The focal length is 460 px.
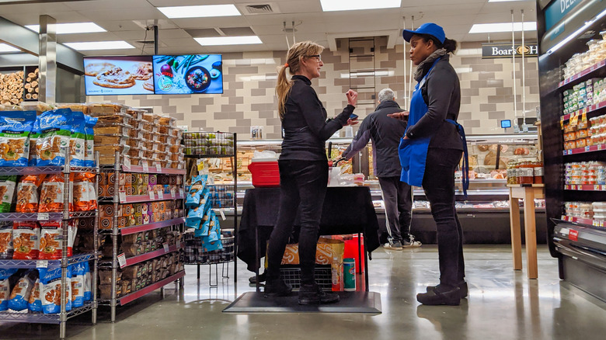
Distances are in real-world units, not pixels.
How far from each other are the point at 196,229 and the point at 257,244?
0.68m

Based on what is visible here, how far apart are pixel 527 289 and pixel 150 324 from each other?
9.18 ft

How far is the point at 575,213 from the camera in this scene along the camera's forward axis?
145 inches

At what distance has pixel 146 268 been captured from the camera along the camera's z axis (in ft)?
11.1

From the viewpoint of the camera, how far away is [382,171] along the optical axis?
18.6ft

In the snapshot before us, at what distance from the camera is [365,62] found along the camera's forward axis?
30.2 ft

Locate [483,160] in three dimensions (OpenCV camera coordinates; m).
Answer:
(2.59, -0.14, 6.57)

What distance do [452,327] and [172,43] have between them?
25.9ft

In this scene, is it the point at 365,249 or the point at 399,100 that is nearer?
the point at 365,249

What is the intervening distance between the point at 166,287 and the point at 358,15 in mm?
5463

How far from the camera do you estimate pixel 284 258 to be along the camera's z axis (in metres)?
3.84

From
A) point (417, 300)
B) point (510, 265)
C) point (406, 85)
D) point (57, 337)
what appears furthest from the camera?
point (406, 85)

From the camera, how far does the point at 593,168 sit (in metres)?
3.47

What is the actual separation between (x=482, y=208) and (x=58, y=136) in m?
5.28

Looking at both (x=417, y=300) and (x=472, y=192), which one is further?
(x=472, y=192)

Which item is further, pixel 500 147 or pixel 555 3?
pixel 500 147

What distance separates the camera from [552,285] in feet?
12.2

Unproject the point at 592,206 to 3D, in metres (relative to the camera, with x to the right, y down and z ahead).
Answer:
(2.17, 0.28, 3.44)

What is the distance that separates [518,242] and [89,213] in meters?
3.78

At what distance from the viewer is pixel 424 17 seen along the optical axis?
763 cm

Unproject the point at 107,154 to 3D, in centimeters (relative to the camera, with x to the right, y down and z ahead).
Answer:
(-131, -10, 307)

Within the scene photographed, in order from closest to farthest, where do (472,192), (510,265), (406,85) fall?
(510,265), (472,192), (406,85)

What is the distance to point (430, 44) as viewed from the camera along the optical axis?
3229 mm
